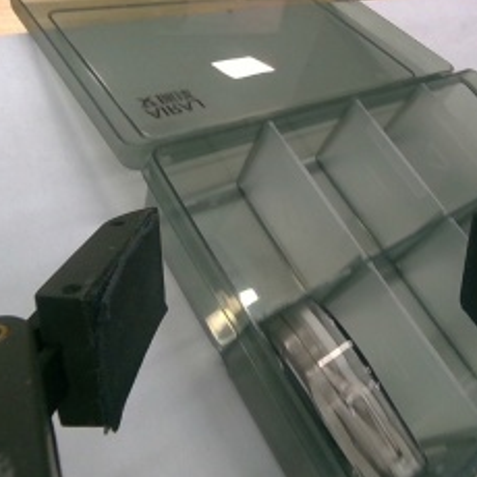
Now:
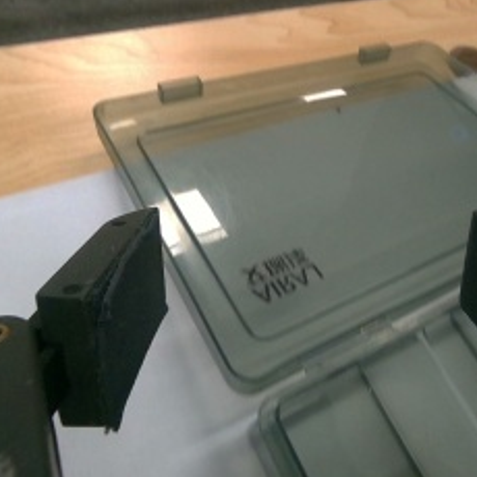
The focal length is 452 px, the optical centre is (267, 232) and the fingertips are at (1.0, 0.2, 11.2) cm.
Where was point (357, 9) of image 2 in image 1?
out of view
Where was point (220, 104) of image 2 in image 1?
out of view
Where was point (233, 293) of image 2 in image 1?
[128, 111]
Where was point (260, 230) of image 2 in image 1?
[154, 77]
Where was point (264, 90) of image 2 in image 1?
out of view
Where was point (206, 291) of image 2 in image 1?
[106, 107]
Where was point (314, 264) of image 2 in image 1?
[198, 99]
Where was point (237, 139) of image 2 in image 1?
[139, 23]
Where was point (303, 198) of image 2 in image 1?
[195, 66]
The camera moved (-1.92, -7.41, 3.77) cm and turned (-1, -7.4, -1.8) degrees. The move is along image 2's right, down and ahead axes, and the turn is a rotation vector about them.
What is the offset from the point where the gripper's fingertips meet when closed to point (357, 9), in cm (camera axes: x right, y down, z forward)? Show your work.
Same point in image 1: out of view, so can't triangulate
Depth by eye ≈ 31.7 cm
Right of the camera ≈ 6.4 cm
Down from the camera ≈ -15.8 cm
Offset = (right, down, depth) − fingertips = (6.4, -15.8, 31.7) − (1.0, 0.2, 11.2) = (5.4, -16.0, 20.5) cm
Would closing now pinch that exact spot? no
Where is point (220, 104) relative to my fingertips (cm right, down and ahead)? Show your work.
Same point in image 1: out of view, so can't triangulate
Depth by eye ≈ 20.9 cm
Right of the camera = (x − centre x) × depth / focal length = (220 − 267) × 20.9 / 452 = -2.2 cm
Down from the camera = (y − centre y) × depth / focal length = (104 − 232) × 20.9 / 452 = -5.9 cm
Offset = (right, down, depth) − fingertips = (-2.2, -5.9, 20.9) − (1.0, 0.2, 11.2) = (-3.2, -6.1, 9.7) cm
Would closing now pinch that exact spot? no
